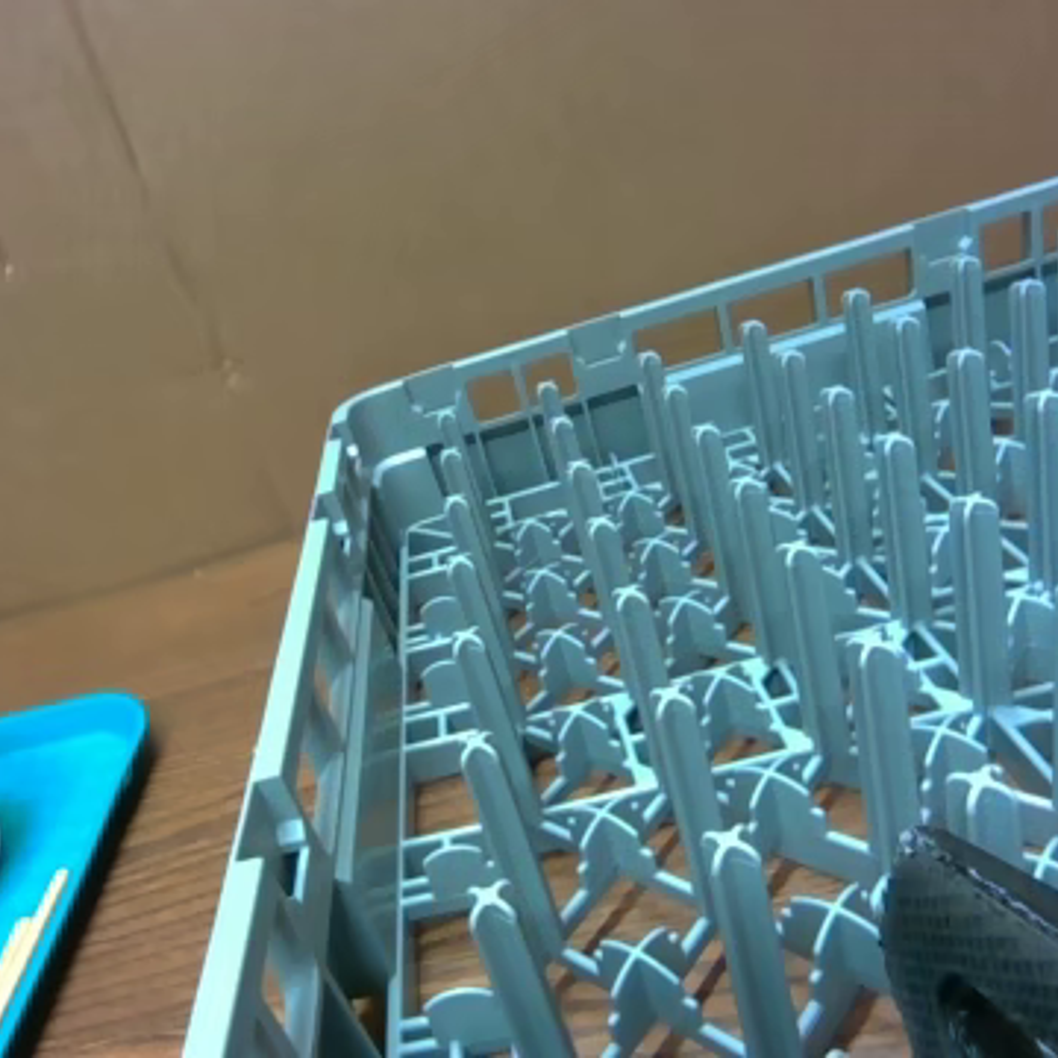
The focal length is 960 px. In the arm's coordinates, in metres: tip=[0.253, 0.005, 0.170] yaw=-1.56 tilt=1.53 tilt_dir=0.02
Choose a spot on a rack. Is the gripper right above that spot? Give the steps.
Rack: at (818, 706)
Going straight down, the gripper lands: below the image
Offset right in the image ≈ 0.086 m
Offset up in the image ≈ 0.181 m
Image right, in the arm's axes = (cos(yaw), sin(yaw)) = (cos(-1.56), sin(-1.56)) = (0.011, -1.000)
Image up, in the arm's axes = (-sin(yaw), cos(yaw)) = (1.000, 0.011)
Move = offset right × image right + offset up × image up = 0.086 × (0.011, -1.000) + 0.181 × (1.000, 0.011) = (0.182, -0.084) m
New position = tip + move = (0.253, 0.005) + (0.182, -0.084) = (0.435, -0.079) m
Distance to move = √(0.182² + (-0.084)²) = 0.200 m
Lined up (within 0.02 m)? 0.200 ≥ 0.02, so no
